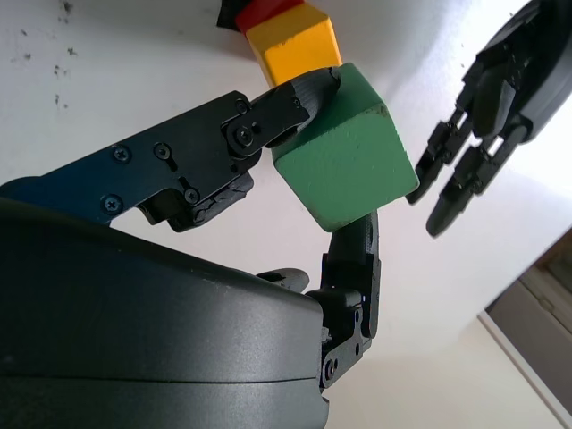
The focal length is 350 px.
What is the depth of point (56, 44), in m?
0.253
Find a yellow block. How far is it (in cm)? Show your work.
Position in the image: (295, 44)
Endpoints: (256, 55), (332, 30)
Apparent span = sqrt((332 - 256)^2 + (55 - 30)^2) = 80 px
Real span ≈ 4.7 cm
Distance from the camera = focal length * real span / apparent span = 350 * 4.7 / 80 = 20.6 cm
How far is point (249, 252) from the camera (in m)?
0.445
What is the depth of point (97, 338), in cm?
5.2
